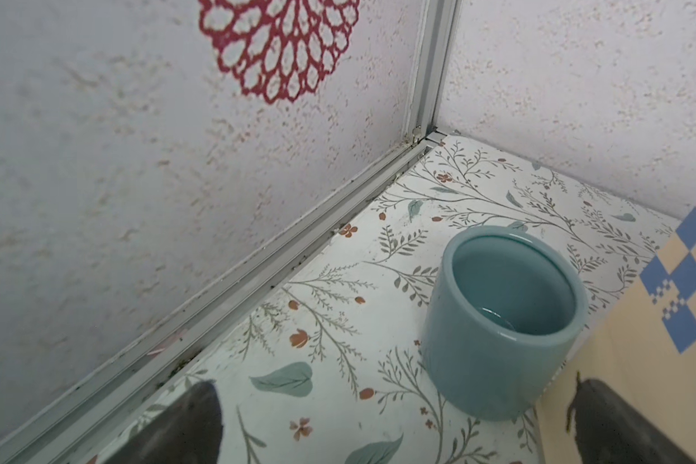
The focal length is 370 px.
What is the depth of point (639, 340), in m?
0.151
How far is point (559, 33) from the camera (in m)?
0.432
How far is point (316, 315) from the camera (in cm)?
24.9
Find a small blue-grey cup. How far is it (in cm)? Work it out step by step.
Position in the image: (477, 371)
Edge pixels: (448, 400), (541, 241)
Size in pixels = sqrt((541 - 448)^2 + (400 - 241)^2) = 184 px
True size ≈ 9.9 cm
Depth = focal length * true size / size in pixels = 370 * 9.9 / 184 = 19.9 cm
